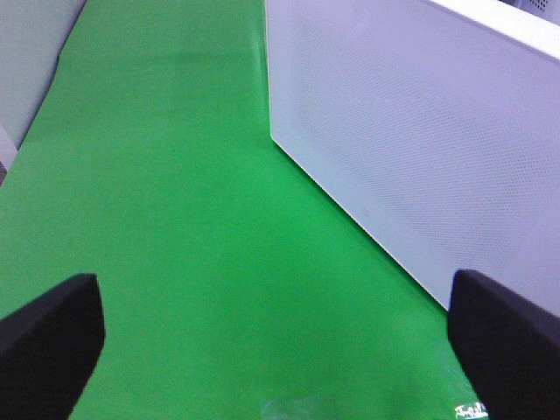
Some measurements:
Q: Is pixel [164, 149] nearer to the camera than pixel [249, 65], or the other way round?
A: pixel [164, 149]
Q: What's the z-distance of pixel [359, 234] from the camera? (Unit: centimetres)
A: 43.8 cm
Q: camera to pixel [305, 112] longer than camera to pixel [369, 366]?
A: yes
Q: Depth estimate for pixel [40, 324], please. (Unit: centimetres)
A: 9.1 cm
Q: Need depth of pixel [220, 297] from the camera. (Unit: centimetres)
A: 39.9 cm
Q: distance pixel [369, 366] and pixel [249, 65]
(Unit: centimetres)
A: 46.7 cm
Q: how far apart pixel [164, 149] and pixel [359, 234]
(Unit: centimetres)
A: 26.4 cm
